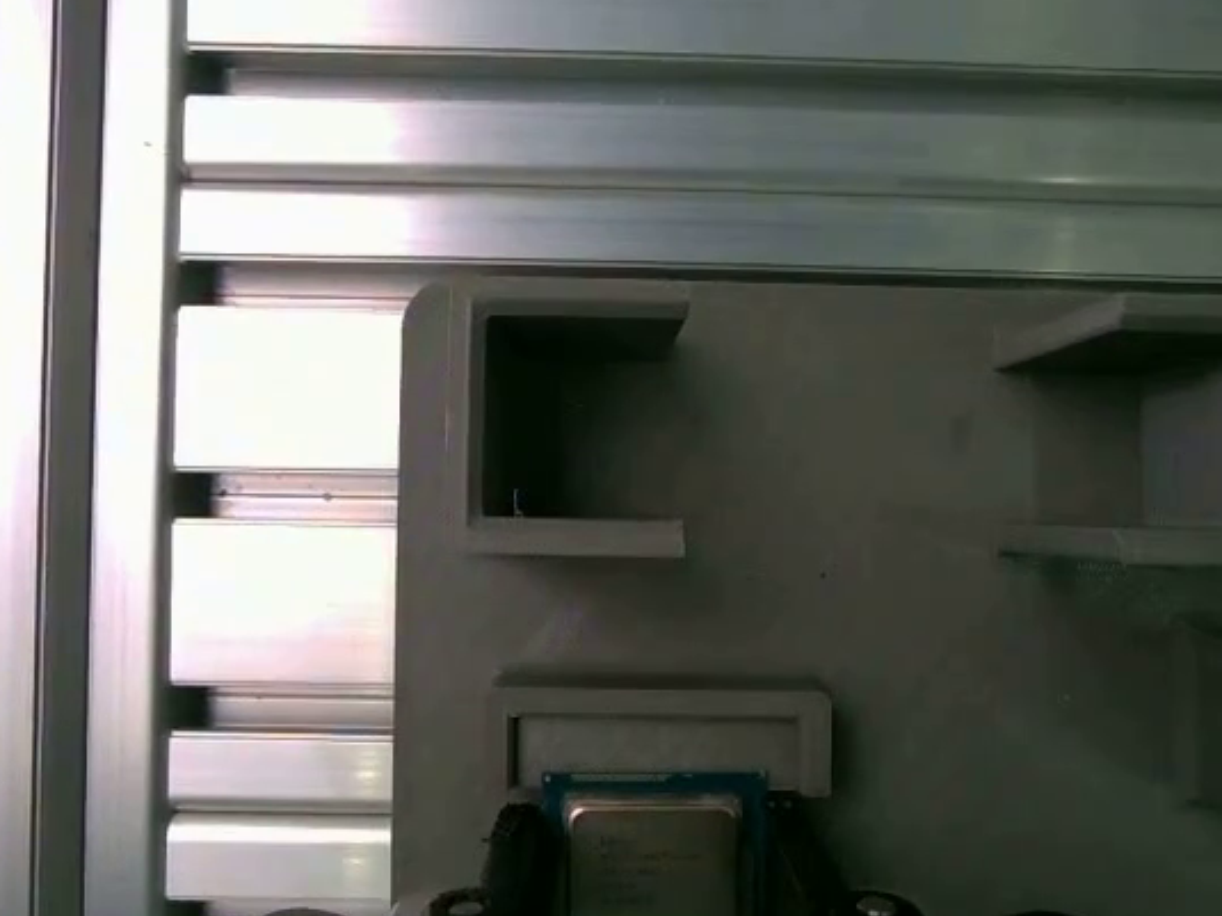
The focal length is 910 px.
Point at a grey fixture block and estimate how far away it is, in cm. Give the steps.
Position in the image: (558, 722)
Edges: (494, 734), (829, 736)
Size in the image = sqrt((829 - 494)^2 + (736 - 734)^2) = 335 px
Physical size ≈ 5.6 cm
Depth = focal length * physical size / size in the image = 910 * 5.6 / 335 = 15.2 cm
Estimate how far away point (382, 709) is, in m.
0.169
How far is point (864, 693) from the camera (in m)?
0.163
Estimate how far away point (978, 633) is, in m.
0.163
